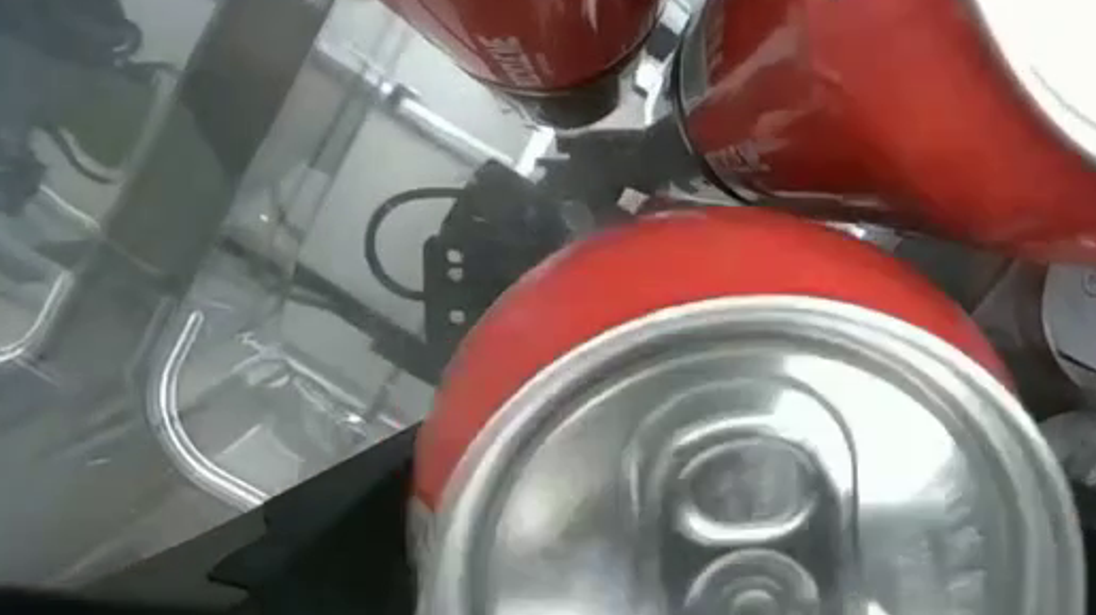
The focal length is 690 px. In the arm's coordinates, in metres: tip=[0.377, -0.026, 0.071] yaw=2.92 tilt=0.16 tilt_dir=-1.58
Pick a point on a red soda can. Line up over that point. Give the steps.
Red soda can: at (743, 490)
Where the gripper would land: (671, 439)
Gap right in the picture ~ 0.004 m
Gap up in the picture ~ 0.012 m (as if seen from straight overhead; perspective puts the point's pixel below the landing spot)
Picture right, in the arm's axes = (cos(yaw), sin(yaw)) = (cos(2.92), sin(2.92)) = (-0.976, 0.220)
Picture up, in the arm's axes = (-sin(yaw), cos(yaw)) = (-0.220, -0.976)
Move = gap right * picture right + gap up * picture up = 0.004 * (-0.976, 0.220) + 0.012 * (-0.220, -0.976) = (-0.007, -0.011) m
Goal = tip + move = (0.377, -0.026) + (-0.007, -0.011) = (0.370, -0.037) m
Length of the move = sqrt((-0.007)**2 + (-0.011)**2) = 0.013 m
Lined up before moving (within 0.02 m)? 0.013 < 0.02, so yes
